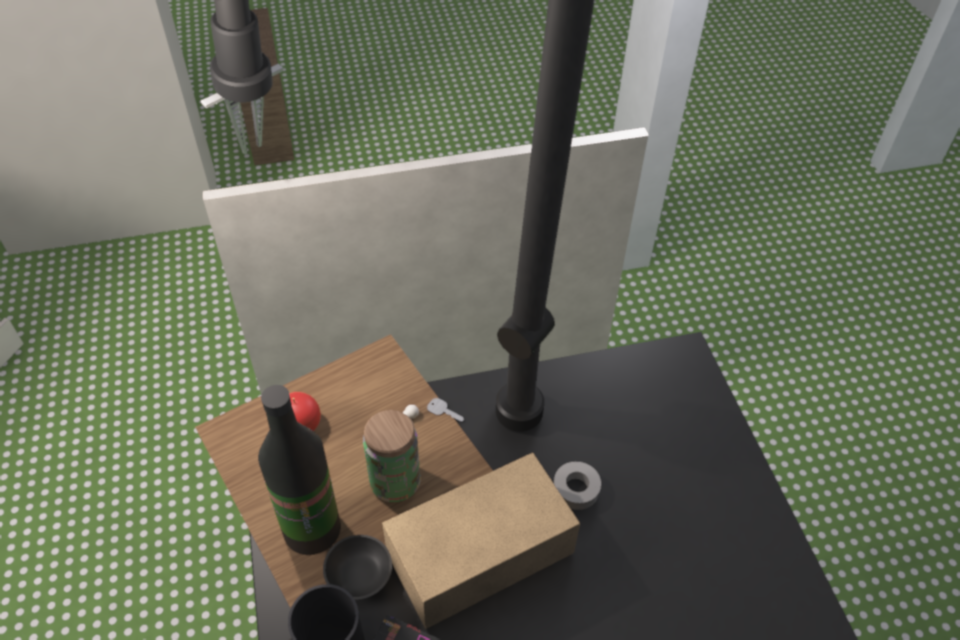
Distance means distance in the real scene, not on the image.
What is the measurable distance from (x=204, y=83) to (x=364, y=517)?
2.329 m

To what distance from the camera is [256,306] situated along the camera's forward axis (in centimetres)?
161.4

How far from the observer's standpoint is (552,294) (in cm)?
178.4

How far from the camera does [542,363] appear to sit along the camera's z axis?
137.4 cm

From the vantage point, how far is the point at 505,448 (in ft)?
4.187

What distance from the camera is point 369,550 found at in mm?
1161

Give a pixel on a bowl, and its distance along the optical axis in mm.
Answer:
[358, 565], 1154 mm

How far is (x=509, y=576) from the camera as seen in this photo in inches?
44.08

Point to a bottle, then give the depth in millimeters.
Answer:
(297, 477), 1024 millimeters

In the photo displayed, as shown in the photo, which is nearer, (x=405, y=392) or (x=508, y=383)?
(x=508, y=383)

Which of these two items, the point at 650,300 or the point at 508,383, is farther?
the point at 650,300

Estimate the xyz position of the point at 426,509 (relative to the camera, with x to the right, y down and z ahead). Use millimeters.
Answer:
(-66, 235, 1120)

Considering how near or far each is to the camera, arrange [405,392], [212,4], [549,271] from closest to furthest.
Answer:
[549,271] < [405,392] < [212,4]

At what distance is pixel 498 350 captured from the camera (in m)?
1.881

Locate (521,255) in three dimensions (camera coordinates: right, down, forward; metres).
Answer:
(0.048, -0.075, 1.048)

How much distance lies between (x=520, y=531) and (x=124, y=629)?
1.179 m

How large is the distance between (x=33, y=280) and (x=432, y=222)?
4.928ft

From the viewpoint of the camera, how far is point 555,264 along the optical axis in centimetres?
171.8

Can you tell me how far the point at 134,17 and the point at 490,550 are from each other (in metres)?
1.662
